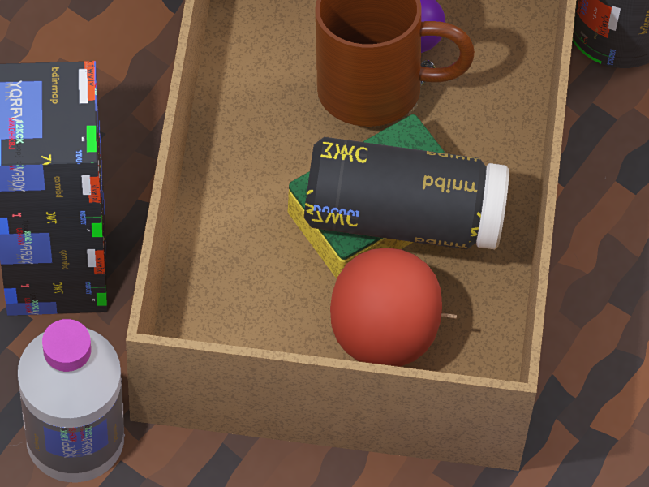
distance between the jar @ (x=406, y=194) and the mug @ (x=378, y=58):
0.3 feet
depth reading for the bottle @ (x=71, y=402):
6.2 feet
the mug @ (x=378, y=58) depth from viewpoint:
6.6 feet
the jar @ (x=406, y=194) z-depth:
6.5 feet
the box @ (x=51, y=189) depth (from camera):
6.2 feet
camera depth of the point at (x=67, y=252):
6.4 feet
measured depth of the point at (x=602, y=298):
6.7 feet
